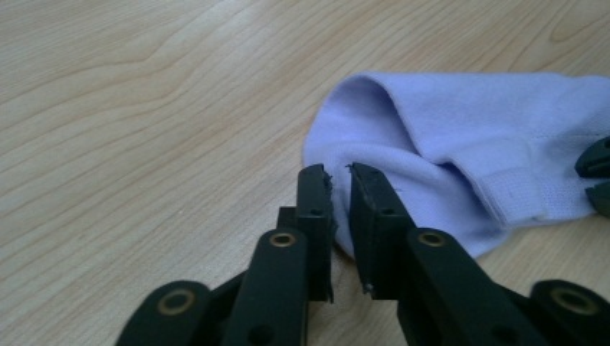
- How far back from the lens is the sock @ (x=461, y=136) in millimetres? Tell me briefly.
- Estimated at 119 mm.
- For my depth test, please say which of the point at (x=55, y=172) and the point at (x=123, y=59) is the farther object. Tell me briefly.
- The point at (x=123, y=59).
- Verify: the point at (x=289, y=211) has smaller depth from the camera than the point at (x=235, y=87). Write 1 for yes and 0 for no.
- 1
